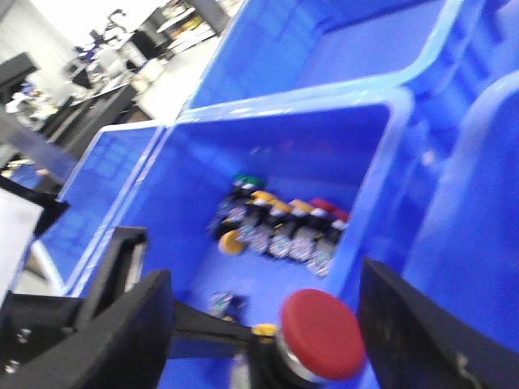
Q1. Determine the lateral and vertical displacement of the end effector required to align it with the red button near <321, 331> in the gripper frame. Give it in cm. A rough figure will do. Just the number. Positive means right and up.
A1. 2, -4

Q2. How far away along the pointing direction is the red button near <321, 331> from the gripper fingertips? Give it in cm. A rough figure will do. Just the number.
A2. 3

